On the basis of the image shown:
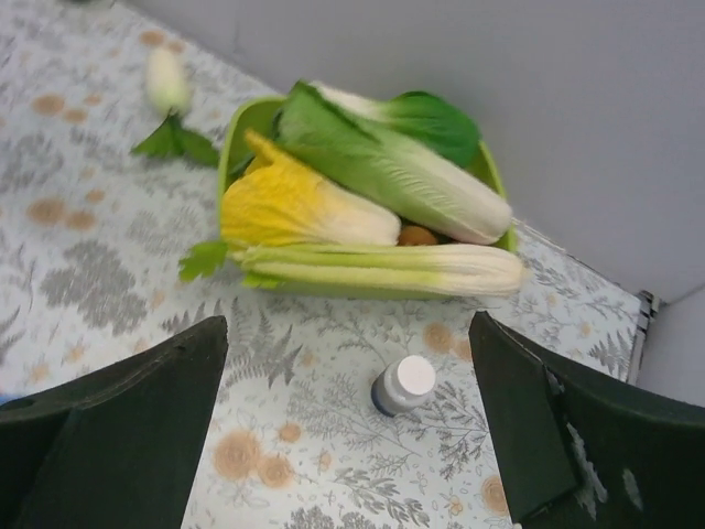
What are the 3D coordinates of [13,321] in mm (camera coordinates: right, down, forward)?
(-351, 54, 442)

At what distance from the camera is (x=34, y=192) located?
51.6cm

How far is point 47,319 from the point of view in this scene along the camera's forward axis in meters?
0.450

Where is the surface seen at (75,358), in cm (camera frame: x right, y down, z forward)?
(-28.3, 9.1, 43.8)

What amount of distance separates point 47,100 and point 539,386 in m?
0.718

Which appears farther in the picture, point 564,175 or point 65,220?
point 564,175

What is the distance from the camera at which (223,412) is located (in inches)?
17.44

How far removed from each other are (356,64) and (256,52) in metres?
0.183

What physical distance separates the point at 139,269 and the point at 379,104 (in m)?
0.349

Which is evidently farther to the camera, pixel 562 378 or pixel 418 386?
pixel 418 386

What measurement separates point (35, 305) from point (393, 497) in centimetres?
42.5

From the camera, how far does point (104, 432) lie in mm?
76

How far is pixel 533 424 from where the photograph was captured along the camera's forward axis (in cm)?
9.8

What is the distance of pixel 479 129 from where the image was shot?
59.0 centimetres

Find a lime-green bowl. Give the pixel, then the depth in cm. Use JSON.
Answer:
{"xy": [231, 143], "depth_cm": 51.8}

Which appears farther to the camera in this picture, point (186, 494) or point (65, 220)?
point (65, 220)

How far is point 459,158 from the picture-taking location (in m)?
0.554

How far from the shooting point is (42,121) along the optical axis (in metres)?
0.567
